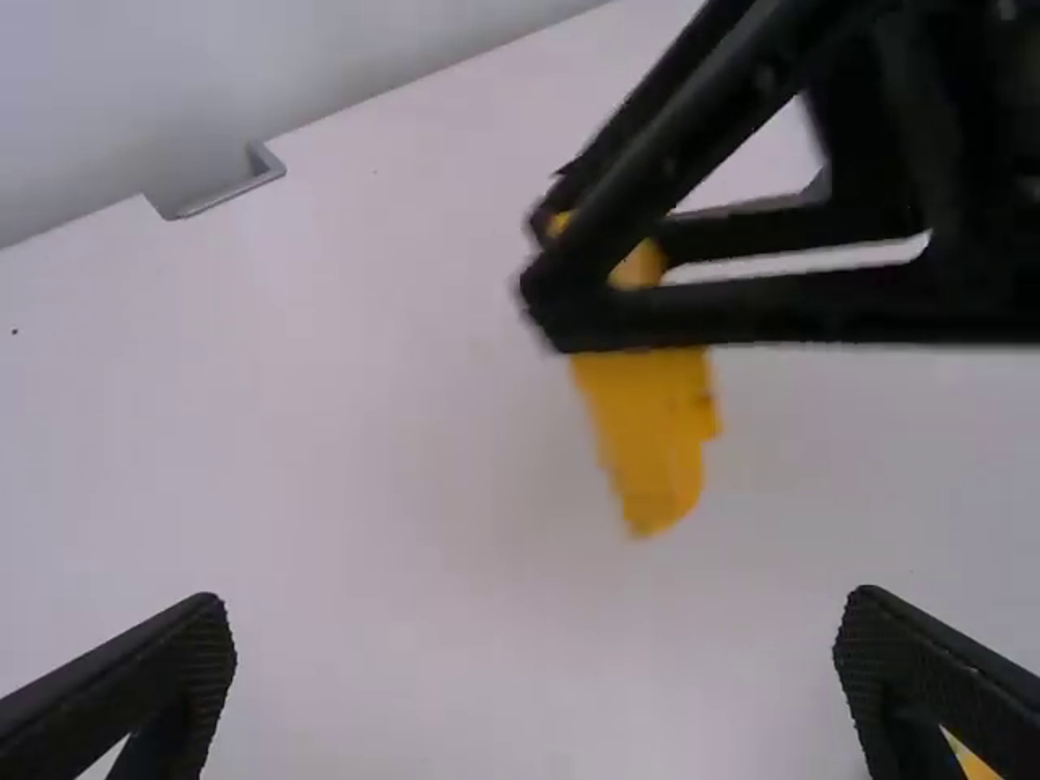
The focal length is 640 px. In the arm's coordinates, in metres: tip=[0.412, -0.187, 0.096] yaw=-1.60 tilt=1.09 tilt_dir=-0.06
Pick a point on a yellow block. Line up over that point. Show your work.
Yellow block: pixel (647, 397)
Going straight down, the gripper lands at: (520, 747)
Offset right in the image ≈ 0.022 m
Offset up in the image ≈ 0.046 m
Image right, in the arm's axes = (cos(yaw), sin(yaw)) = (cos(-1.60), sin(-1.60)) = (-0.029, -1.000)
Image up, in the arm's axes = (-sin(yaw), cos(yaw)) = (1.000, -0.029)
Move = offset right × image right + offset up × image up = 0.022 × (-0.029, -1.000) + 0.046 × (1.000, -0.029) = (0.045, -0.023) m
Target = tip + move = (0.412, -0.187) + (0.045, -0.023) = (0.457, -0.210) m
Length of the move = √(0.045² + (-0.023)²) = 0.051 m
Already lined up (within 0.02 m)? 0.051 ≥ 0.02, so no
